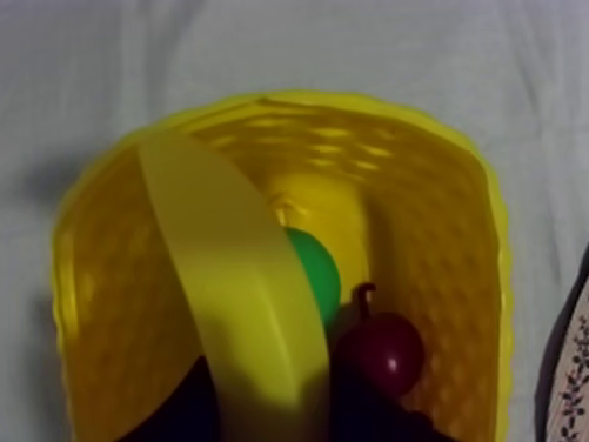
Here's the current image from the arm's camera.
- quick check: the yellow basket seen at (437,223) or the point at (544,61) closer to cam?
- The yellow basket seen at (437,223).
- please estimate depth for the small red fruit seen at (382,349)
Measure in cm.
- Approximately 23.9cm.
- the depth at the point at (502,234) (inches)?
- Approximately 7.0in.
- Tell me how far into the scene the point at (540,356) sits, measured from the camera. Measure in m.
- Approximately 0.273m.
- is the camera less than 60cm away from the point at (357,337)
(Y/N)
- Y.
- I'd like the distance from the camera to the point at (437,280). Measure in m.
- Approximately 0.225m.
